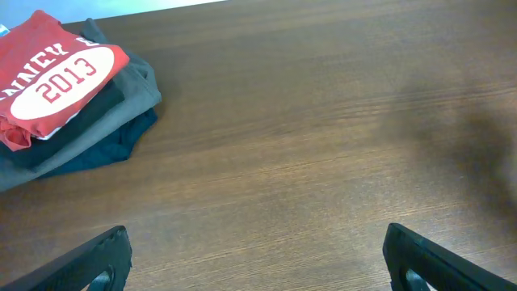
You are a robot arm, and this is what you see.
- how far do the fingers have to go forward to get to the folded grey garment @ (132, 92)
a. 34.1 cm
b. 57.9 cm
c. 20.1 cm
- a
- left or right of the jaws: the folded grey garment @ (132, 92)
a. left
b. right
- a
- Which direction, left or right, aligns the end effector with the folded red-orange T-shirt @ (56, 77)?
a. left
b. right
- a
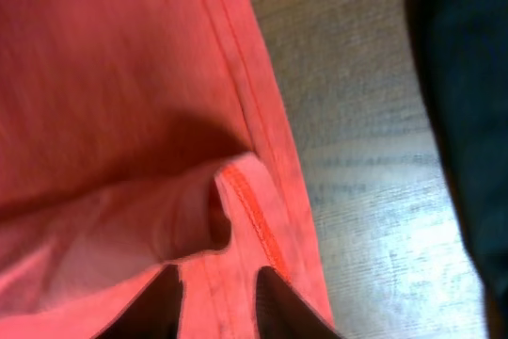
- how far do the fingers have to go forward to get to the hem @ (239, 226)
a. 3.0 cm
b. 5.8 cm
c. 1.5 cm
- a
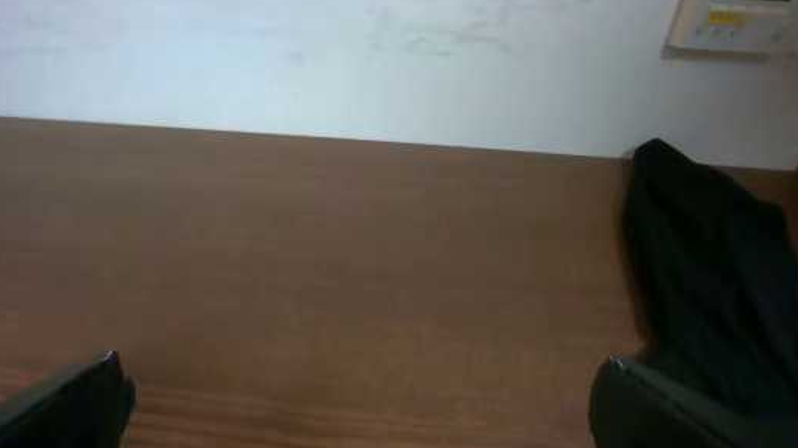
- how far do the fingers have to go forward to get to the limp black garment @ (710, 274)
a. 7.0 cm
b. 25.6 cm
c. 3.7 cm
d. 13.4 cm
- b
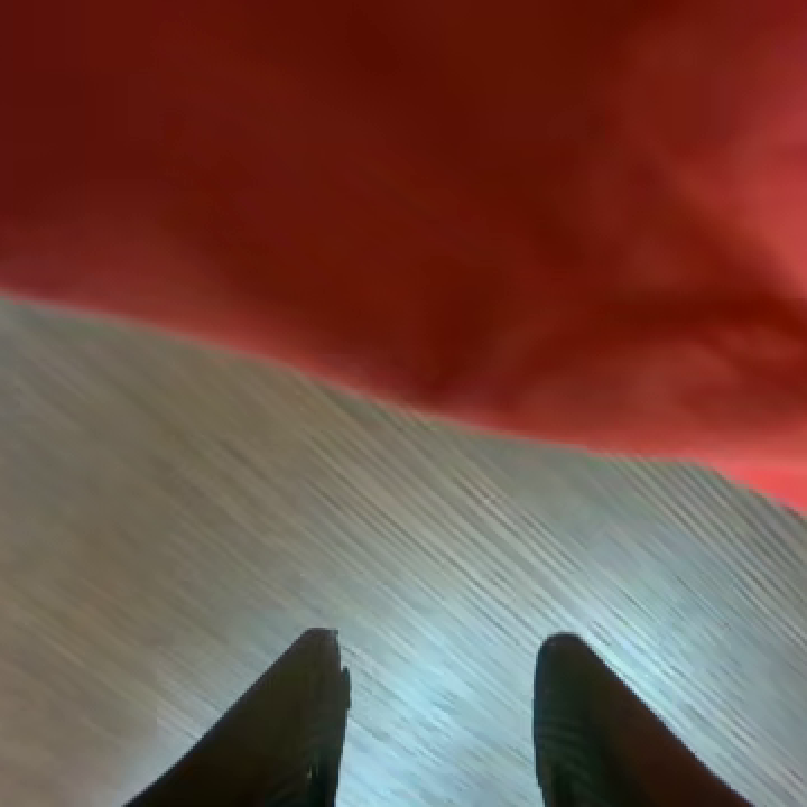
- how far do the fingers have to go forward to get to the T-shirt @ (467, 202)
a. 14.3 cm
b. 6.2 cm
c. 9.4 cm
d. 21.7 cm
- b
